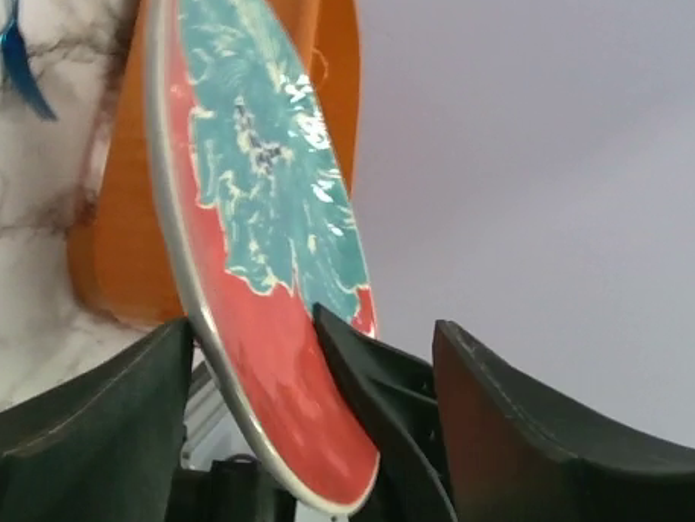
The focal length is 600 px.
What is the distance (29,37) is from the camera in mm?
372

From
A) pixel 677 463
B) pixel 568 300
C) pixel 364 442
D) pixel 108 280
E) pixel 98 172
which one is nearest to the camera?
pixel 677 463

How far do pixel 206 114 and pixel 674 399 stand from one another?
79.8cm

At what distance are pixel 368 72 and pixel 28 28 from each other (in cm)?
47.1

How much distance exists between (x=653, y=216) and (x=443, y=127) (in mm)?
289

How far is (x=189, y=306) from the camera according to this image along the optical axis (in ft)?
0.491

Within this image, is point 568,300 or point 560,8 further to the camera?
point 568,300

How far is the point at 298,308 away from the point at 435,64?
57.8 centimetres

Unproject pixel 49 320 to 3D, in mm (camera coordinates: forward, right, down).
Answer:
(409, -207, 41)

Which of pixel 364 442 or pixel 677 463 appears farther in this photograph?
pixel 364 442

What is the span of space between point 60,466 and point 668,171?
31.85 inches

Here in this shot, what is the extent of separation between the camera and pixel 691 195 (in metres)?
0.746

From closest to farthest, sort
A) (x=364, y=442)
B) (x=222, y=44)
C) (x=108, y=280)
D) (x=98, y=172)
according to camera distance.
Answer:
(x=222, y=44) < (x=364, y=442) < (x=108, y=280) < (x=98, y=172)

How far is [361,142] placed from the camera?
784 mm

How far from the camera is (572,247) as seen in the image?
77.6 centimetres

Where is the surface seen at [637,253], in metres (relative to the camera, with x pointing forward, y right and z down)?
(0.767, 0.373, -0.010)

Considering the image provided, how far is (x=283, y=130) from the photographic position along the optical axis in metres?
0.288

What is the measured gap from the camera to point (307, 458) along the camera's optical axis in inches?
7.67

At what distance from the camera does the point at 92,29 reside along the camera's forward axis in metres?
0.439

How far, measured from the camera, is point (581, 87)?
2.425 feet

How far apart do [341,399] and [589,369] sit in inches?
24.96

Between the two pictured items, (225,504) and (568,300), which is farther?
(568,300)

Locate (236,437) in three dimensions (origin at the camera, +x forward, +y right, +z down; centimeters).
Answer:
(84.3, -15.8, 25.0)
